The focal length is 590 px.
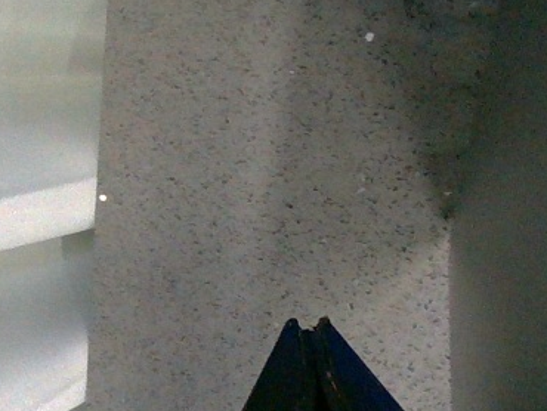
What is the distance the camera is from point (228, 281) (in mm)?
344

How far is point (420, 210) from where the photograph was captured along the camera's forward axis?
0.280 metres

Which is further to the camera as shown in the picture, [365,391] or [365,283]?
[365,283]

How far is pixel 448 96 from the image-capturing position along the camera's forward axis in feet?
0.873

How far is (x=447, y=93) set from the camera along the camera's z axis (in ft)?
0.874

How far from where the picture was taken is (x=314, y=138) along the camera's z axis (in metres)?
0.302

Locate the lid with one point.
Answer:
(528, 147)

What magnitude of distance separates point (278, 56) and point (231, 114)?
42mm

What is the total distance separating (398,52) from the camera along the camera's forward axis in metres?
0.275

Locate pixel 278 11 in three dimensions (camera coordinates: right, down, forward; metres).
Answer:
(0.002, -0.099, 0.303)

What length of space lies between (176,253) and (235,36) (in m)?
0.135

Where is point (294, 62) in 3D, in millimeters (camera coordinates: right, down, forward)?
(11, -72, 302)

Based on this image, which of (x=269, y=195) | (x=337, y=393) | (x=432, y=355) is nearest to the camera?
(x=337, y=393)

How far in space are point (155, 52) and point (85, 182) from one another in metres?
0.099

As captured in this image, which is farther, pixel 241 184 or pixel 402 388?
pixel 241 184

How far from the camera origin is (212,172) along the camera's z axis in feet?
1.114

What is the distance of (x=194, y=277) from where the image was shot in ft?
1.173

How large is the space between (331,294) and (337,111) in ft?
0.310
